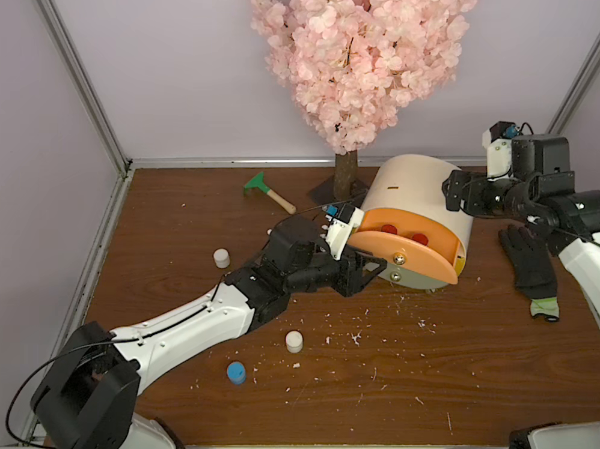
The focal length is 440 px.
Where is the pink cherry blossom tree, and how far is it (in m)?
(359, 30), 0.665 m
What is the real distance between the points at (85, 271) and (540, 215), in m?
1.00
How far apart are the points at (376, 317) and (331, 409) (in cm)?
21.4
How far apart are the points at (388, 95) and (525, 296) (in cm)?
57.5
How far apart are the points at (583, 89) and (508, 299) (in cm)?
53.5
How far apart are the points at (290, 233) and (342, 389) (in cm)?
40.5
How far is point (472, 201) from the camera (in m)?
0.68
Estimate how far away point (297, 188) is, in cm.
115.1
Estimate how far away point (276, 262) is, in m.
0.62
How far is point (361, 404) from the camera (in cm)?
82.4
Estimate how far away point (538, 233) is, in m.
0.53
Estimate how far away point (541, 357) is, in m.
0.89
